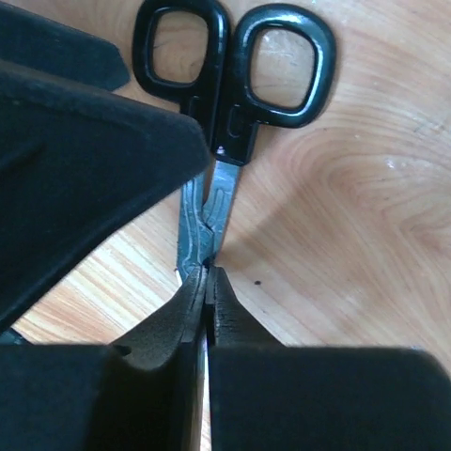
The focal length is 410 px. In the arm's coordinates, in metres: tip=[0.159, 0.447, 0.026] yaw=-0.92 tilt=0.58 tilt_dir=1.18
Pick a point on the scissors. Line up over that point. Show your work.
Scissors: at (216, 99)
Where the gripper would land: (215, 268)
Gap right in the image ≈ 0.003 m
Gap up in the image ≈ 0.063 m
Image right, in the arm's axes = (cos(yaw), sin(yaw)) = (cos(-0.92), sin(-0.92)) = (0.606, -0.796)
Image up, in the arm's axes = (-sin(yaw), cos(yaw)) = (0.796, 0.606)
Move = gap right · image right + gap up · image up = 0.003 · (0.606, -0.796) + 0.063 · (0.796, 0.606) = (0.052, 0.036) m
Target = tip + move = (0.159, 0.447) + (0.052, 0.036) = (0.211, 0.483) m
Length of the move = √(0.052² + 0.036²) = 0.063 m
Already lined up (within 0.02 m)? 0.063 ≥ 0.02, so no
